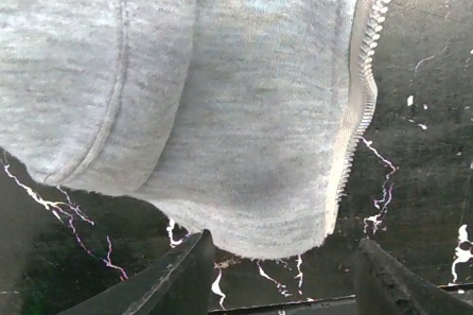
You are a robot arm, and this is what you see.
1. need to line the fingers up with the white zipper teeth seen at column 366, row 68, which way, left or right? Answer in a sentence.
Horizontally, the white zipper teeth seen at column 366, row 68 is offset from the gripper to the right.
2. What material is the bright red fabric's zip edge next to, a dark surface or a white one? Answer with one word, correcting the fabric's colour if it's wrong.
Grey
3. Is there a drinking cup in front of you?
No, there is no drinking cup in view.
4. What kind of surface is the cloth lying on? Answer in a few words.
A dark surface with pale, jagged marks
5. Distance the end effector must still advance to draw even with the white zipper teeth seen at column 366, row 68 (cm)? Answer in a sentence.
In the gripper's forward direction, the gap from the tips to the white zipper teeth seen at column 366, row 68 measures 3.5 cm.
